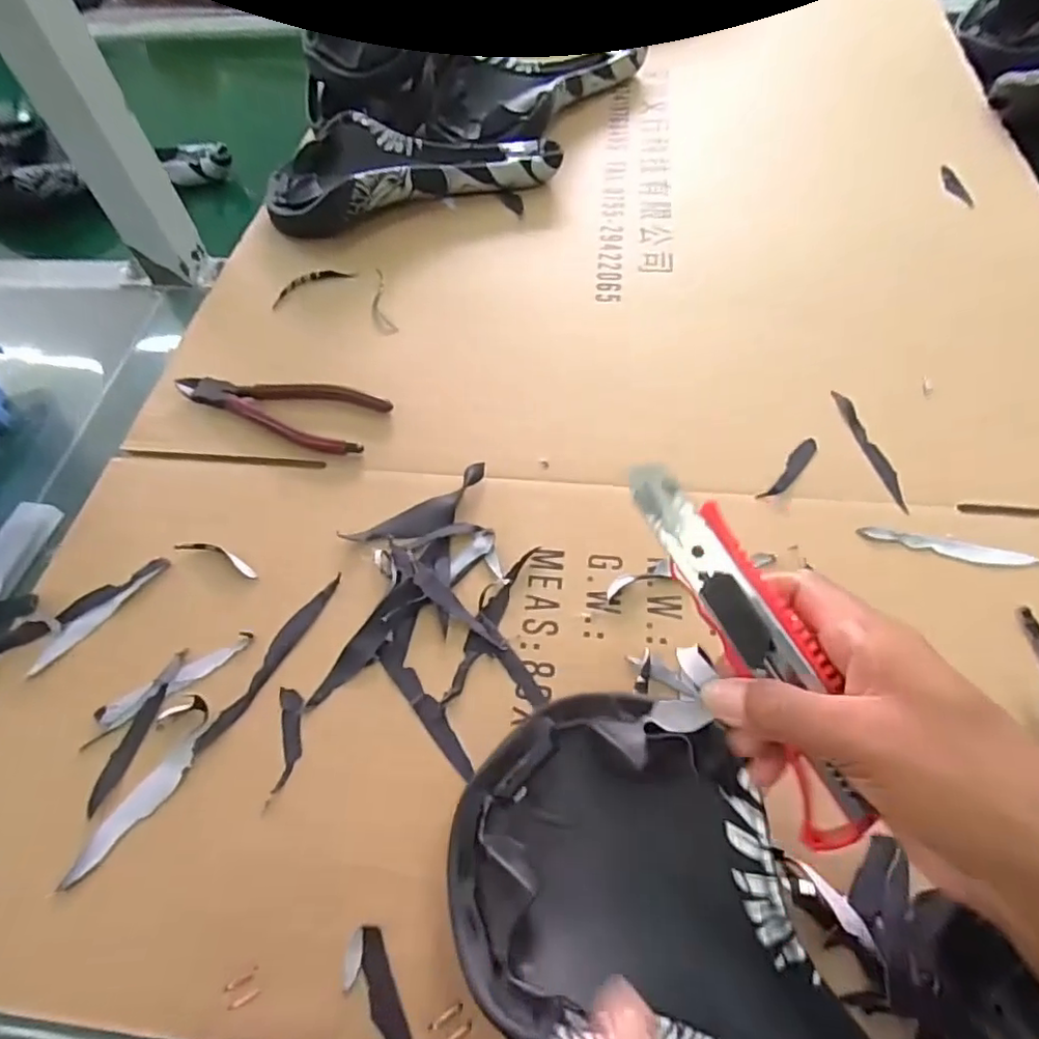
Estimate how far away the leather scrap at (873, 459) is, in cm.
39.4
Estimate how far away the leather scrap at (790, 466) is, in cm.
38.5
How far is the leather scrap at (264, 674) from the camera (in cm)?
34.2
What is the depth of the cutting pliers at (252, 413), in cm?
43.4
